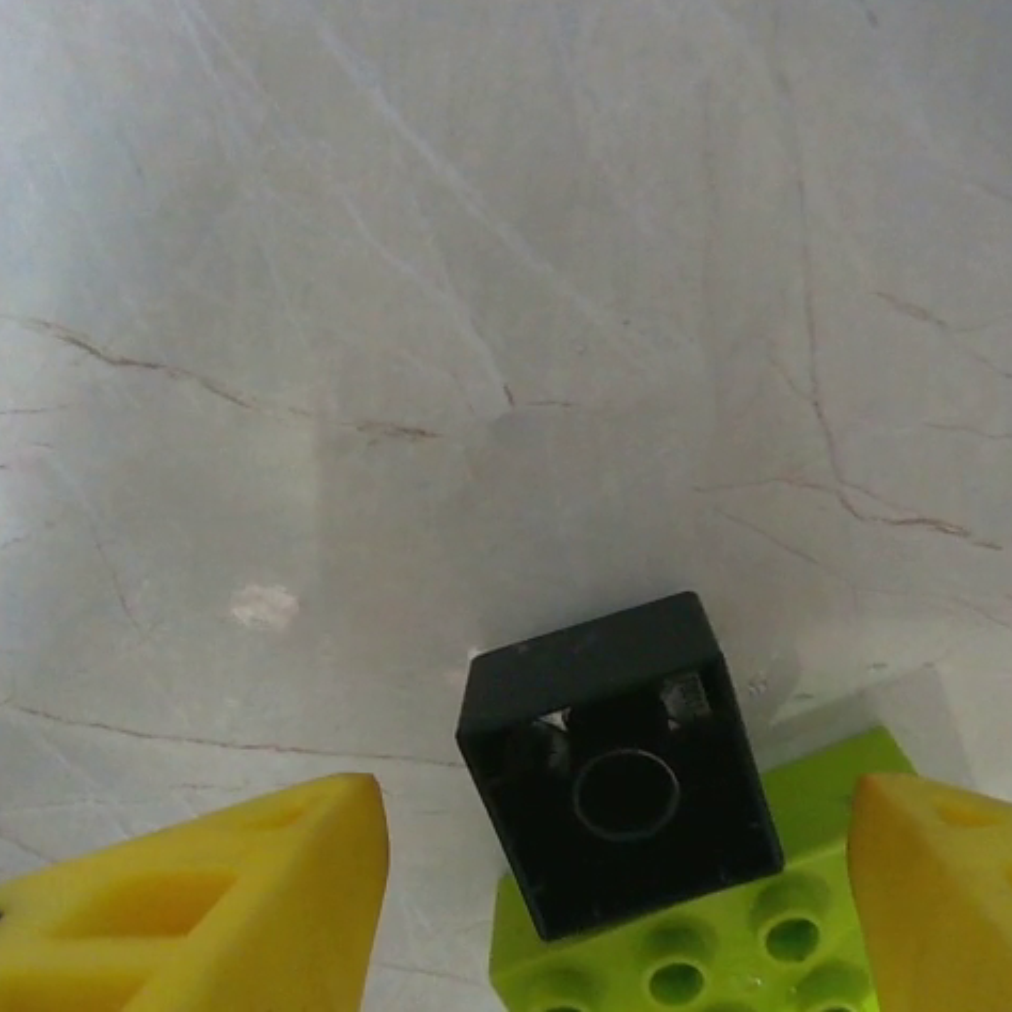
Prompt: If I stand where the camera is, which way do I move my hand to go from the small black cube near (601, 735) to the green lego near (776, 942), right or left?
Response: right

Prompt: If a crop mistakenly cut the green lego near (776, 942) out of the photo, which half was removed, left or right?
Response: right

